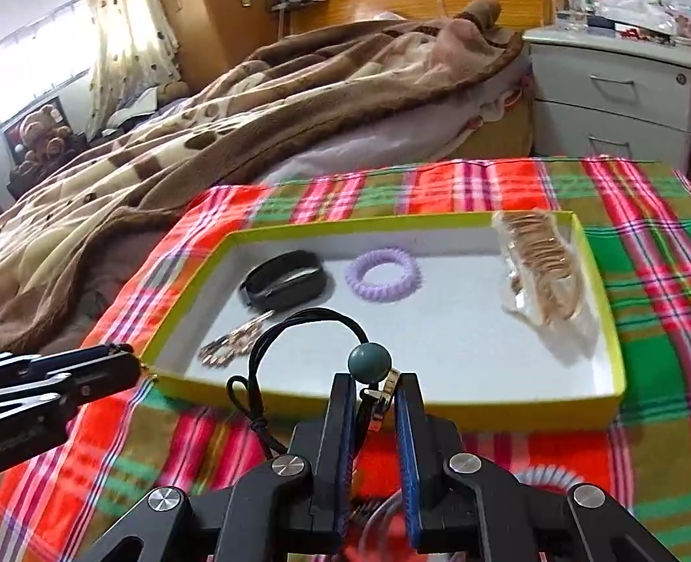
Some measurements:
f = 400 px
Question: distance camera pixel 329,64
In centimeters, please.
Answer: 102.7 centimeters.

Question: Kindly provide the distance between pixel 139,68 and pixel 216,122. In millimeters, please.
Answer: 1741 millimeters.

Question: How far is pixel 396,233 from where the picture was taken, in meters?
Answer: 0.295 meters.

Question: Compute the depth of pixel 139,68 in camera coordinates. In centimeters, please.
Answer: 206.7 centimeters.

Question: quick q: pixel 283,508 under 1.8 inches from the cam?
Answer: No.

